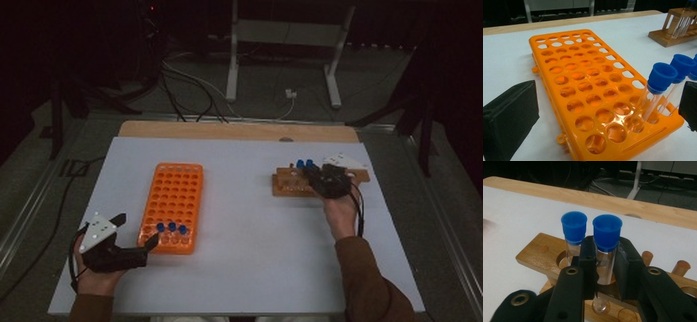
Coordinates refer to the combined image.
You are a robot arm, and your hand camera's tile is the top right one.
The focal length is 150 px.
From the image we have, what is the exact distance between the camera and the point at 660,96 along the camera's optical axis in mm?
105

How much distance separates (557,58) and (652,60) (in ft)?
0.711

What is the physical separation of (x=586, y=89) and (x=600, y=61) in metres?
0.064

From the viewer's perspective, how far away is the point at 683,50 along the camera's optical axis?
0.373 m

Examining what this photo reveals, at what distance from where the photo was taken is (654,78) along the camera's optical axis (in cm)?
9.5

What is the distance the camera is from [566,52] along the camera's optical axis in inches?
9.13

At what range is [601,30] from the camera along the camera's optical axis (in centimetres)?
42.1

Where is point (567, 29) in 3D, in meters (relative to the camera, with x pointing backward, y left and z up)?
(-0.409, 0.065, 0.144)

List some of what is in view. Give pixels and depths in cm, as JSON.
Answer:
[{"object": "orange rack", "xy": [580, 83], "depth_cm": 18.1}]

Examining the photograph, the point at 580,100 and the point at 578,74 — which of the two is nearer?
the point at 580,100

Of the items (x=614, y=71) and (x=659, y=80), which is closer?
(x=659, y=80)

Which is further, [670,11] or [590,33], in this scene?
[670,11]

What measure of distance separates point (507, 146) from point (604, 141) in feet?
0.286

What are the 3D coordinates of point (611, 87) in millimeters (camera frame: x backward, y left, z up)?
(-179, -26, -9)

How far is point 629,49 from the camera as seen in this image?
0.352 metres

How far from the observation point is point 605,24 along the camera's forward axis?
17.99 inches

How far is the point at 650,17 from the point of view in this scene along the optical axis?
55.2 cm

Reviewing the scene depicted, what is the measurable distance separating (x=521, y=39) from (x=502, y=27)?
13.7 centimetres
